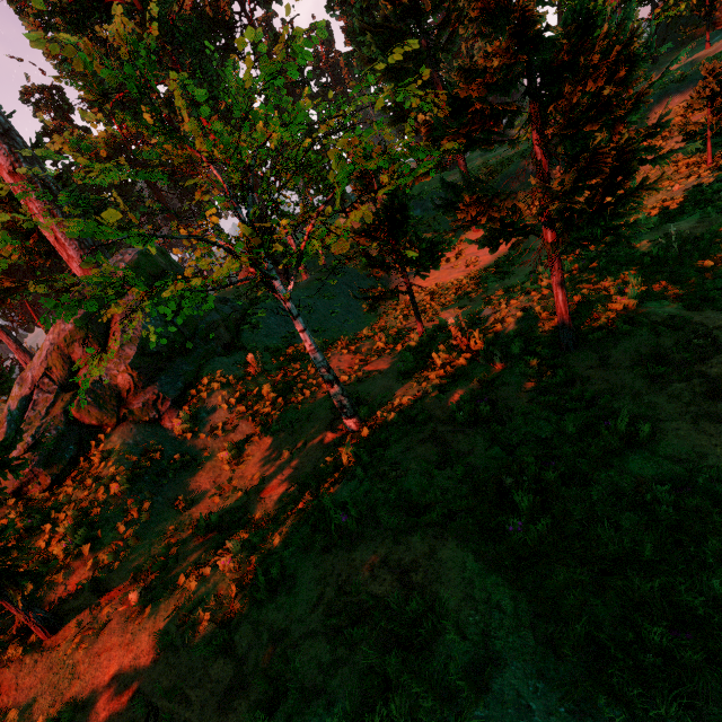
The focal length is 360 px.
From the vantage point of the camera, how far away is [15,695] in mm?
5164

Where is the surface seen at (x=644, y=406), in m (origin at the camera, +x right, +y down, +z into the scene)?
(4.03, 0.65, 5.13)

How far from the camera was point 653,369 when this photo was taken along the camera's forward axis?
5422mm

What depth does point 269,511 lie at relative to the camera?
272 inches

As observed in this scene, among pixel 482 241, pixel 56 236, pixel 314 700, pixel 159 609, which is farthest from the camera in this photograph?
pixel 56 236

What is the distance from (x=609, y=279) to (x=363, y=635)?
9.97m

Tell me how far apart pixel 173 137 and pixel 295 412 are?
21.0 feet

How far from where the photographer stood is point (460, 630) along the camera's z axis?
3.28m

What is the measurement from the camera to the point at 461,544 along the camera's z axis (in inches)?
167

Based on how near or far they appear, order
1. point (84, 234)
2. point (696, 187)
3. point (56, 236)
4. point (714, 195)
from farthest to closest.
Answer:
point (56, 236) > point (696, 187) > point (714, 195) > point (84, 234)

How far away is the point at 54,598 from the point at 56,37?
8547 millimetres

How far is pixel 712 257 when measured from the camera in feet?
26.9

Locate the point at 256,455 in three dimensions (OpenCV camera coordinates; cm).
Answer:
(-260, 235, 900)

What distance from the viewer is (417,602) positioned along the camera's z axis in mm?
3648

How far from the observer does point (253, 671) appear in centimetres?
408

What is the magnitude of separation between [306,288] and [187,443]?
1155 cm

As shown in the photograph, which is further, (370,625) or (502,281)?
(502,281)

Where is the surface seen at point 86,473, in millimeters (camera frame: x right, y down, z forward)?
(-6724, 2747, 8836)

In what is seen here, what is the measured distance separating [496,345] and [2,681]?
392 inches

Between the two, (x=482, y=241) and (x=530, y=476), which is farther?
(x=482, y=241)

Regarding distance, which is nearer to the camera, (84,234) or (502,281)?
(84,234)

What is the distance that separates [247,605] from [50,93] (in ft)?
207

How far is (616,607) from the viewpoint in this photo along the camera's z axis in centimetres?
330
